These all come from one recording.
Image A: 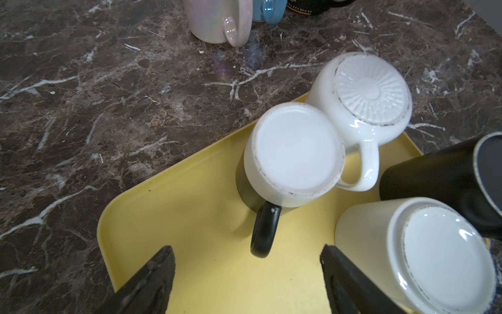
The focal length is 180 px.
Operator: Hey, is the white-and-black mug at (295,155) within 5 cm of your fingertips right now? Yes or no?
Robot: No
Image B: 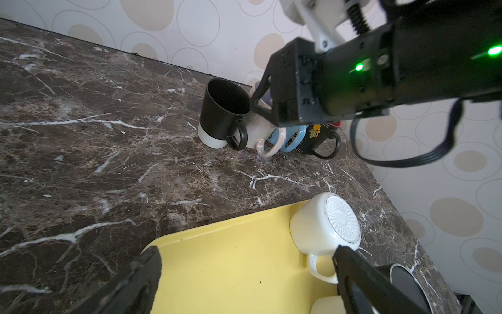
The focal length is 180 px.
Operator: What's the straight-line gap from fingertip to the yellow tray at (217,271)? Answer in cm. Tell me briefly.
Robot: 18.3 cm.
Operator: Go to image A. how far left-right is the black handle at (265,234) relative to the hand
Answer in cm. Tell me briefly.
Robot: It's 1.4 cm to the right.
